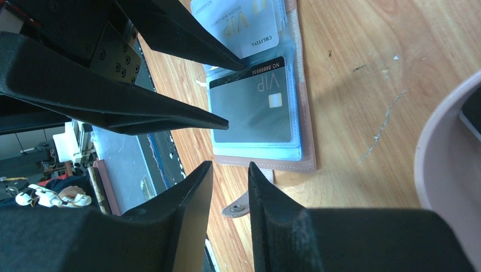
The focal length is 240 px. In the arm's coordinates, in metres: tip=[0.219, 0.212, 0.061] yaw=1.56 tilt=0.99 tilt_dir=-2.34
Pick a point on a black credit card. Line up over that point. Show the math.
Black credit card: at (248, 93)
Spot straight below the gripper: (269, 153)
Error right in the image ≈ -0.020 m
Error up in the image ≈ 0.041 m
Image right, in the arm's axes = (cos(yaw), sin(yaw)) = (cos(1.56), sin(1.56)) = (0.011, 1.000)
Image up, in the arm's axes = (-sin(yaw), cos(yaw)) = (-1.000, 0.011)
Move = error right · image right + error up · image up = -0.020 · (0.011, 1.000) + 0.041 · (-1.000, 0.011) = (-0.041, -0.020) m
Target = tip + move = (0.219, 0.212) + (-0.041, -0.020) = (0.178, 0.192) m
Length of the move = √((-0.041)² + (-0.020)²) = 0.046 m
Lined up before the move (within 0.02 m)? 0.046 ≥ 0.02, so no
